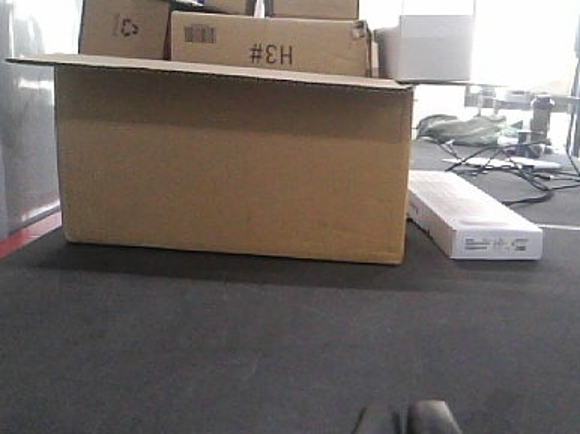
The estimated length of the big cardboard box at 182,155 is 440mm.
